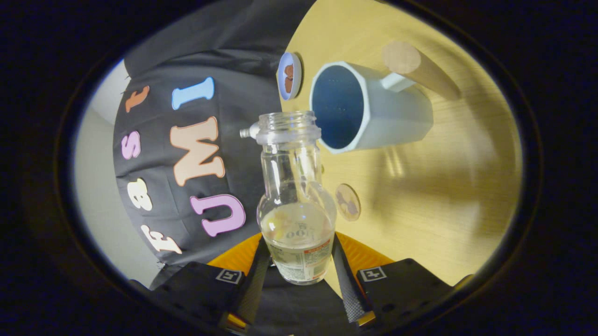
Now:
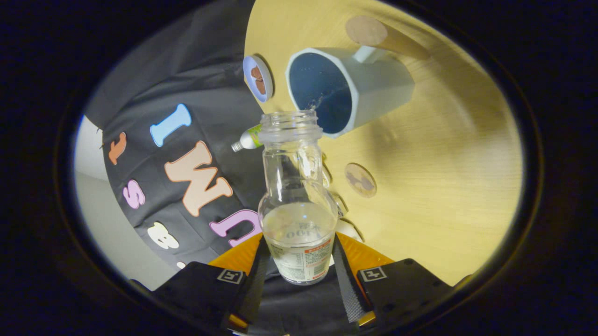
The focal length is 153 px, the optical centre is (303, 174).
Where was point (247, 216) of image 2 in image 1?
[229, 202]
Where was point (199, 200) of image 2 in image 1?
[190, 171]
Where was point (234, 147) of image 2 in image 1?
[242, 133]
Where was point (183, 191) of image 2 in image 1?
[178, 157]
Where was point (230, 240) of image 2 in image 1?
[203, 219]
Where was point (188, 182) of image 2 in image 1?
[187, 151]
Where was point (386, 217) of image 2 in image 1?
hidden
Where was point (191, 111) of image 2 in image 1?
[216, 87]
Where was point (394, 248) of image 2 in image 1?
hidden
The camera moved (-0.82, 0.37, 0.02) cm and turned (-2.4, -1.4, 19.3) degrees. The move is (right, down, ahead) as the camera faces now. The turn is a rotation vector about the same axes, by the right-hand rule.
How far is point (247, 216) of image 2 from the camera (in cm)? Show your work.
Match in image 1: (229, 202)
Lens distortion: too large to triangulate
Depth by eye ≈ 72.8 cm
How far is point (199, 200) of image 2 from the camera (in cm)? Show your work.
Match in image 1: (190, 171)
Lens distortion: too large to triangulate
Depth by eye ≈ 65.5 cm
